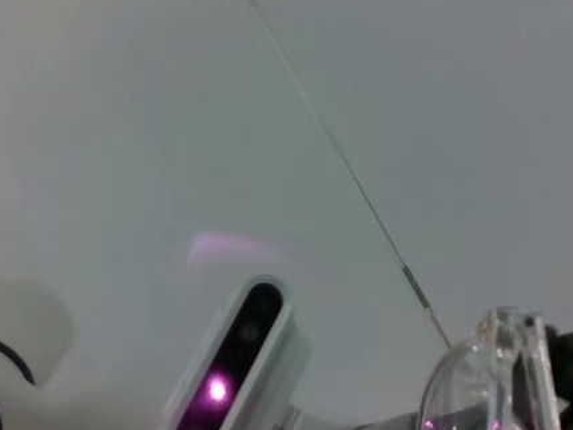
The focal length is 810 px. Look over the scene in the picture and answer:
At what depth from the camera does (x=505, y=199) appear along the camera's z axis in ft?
2.484

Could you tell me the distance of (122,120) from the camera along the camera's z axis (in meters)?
0.751

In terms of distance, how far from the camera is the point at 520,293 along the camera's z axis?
761 mm

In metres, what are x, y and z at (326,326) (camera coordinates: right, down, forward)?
(0.038, 0.105, 0.758)

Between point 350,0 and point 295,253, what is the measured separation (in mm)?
236

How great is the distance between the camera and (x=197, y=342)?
757 millimetres

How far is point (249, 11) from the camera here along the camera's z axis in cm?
74.8

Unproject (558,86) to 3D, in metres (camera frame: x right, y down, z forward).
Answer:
(0.247, -0.117, 0.754)

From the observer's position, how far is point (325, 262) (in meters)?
0.756

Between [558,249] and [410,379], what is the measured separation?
18.3 cm

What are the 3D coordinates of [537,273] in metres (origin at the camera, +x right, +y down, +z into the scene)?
(0.233, 0.054, 0.760)

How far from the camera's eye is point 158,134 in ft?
2.463

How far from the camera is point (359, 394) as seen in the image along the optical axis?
76.1cm

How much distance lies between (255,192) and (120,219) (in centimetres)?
12.9

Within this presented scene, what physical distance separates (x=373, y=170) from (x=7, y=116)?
1.129 ft

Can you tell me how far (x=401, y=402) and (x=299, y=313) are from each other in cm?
12.8

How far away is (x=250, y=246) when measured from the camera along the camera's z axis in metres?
0.754

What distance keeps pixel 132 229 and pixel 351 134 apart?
8.75 inches
